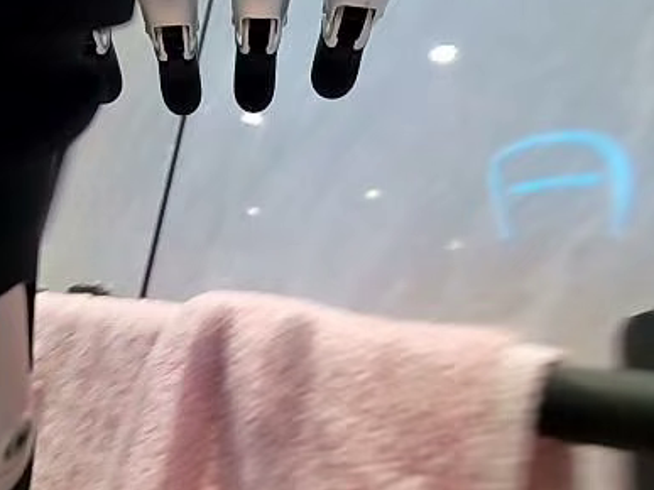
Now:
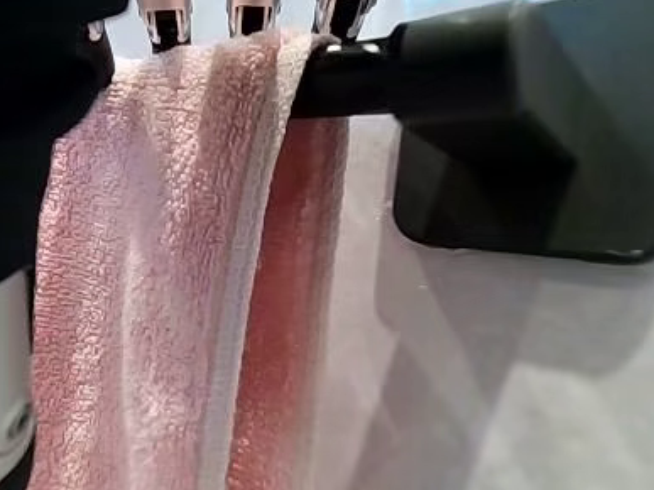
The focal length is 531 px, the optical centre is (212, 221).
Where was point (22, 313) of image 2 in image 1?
on the gripper
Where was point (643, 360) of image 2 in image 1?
out of view
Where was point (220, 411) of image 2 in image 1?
out of view
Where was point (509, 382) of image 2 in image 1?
out of view
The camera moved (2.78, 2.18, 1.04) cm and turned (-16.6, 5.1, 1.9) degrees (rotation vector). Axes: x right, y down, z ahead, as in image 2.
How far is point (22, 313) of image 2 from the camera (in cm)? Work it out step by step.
Same point in image 1: it moves with the camera, so can't triangulate
Depth by eye ≈ 7.6 cm
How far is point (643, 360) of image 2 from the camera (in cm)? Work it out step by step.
Same point in image 1: out of view, so can't triangulate
Depth by eye ≈ 16.4 cm
